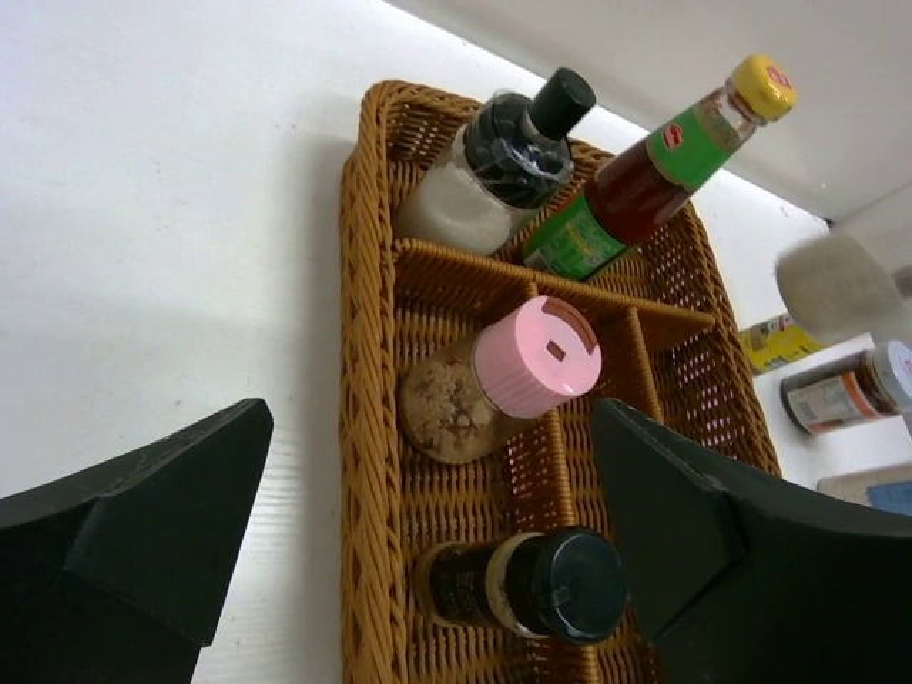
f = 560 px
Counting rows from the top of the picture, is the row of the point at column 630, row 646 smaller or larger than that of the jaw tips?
The row number is larger for the point at column 630, row 646.
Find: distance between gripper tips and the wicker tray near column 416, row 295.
It measures 195 mm.
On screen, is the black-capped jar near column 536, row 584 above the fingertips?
No.
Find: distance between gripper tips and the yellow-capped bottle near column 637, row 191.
It measures 225 mm.
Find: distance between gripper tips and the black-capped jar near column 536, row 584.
It measures 89 mm.
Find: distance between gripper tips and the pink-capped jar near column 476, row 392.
It measures 108 mm.
